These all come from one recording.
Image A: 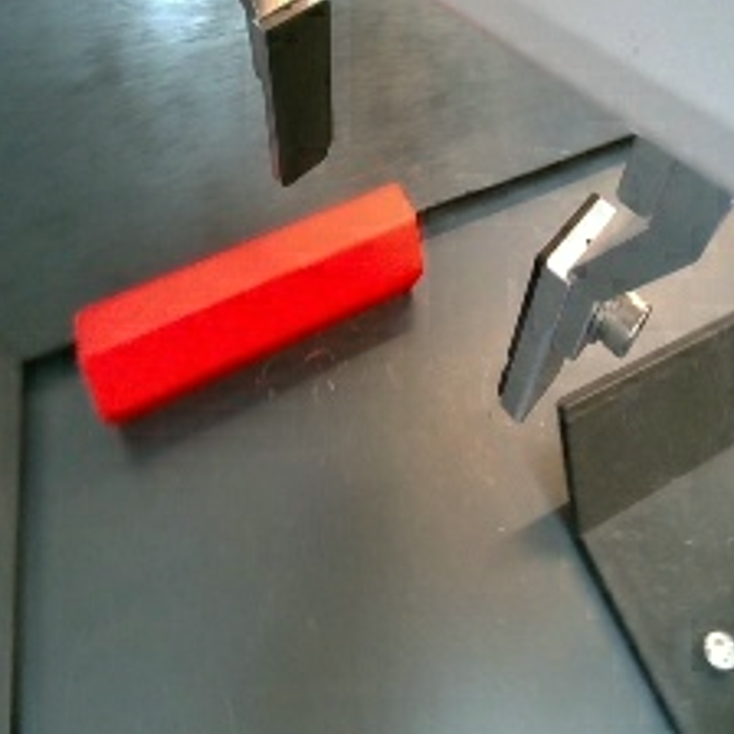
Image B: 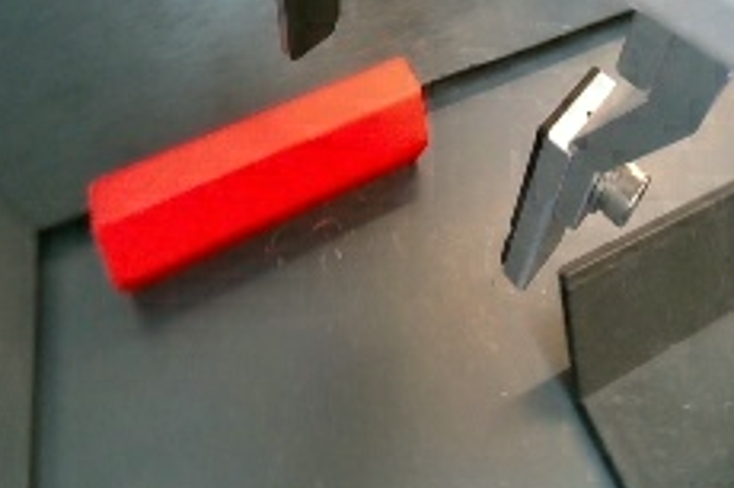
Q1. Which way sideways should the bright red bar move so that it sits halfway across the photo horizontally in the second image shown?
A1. right

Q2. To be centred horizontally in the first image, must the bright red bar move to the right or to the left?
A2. right

